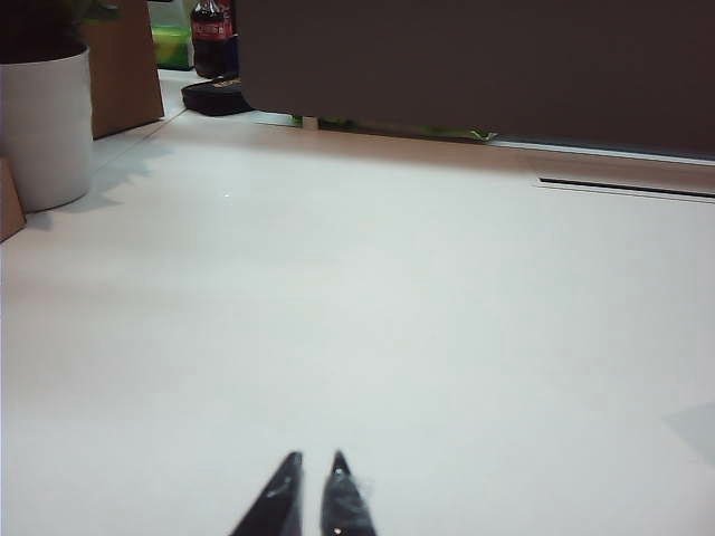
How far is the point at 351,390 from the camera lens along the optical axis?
0.312 meters

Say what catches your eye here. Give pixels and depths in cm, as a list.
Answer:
- brown box [117,67]: 64.3 cm
- white pot [46,124]: 44.5 cm
- table [390,336]: 35.9 cm
- cola bottle [213,34]: 91.1 cm

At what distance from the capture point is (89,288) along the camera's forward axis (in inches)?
15.04

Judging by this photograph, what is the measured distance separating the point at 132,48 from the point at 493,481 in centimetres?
66.4

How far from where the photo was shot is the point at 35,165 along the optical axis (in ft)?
1.493

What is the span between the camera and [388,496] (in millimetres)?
253

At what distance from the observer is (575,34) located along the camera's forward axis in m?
0.645

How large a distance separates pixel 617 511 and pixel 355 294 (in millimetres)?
222

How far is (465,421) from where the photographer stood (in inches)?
11.72

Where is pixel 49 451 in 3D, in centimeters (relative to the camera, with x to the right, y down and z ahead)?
(-16.2, 9.3, 26.0)

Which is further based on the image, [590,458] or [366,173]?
[366,173]

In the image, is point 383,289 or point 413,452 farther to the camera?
point 383,289

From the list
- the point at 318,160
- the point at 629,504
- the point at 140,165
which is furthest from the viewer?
the point at 318,160

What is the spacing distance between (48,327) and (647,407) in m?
0.392

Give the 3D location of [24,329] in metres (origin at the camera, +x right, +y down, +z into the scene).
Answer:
(-0.227, 0.040, 0.337)

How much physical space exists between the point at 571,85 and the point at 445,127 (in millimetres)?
174

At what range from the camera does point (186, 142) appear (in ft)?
2.209

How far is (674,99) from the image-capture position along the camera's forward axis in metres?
0.679
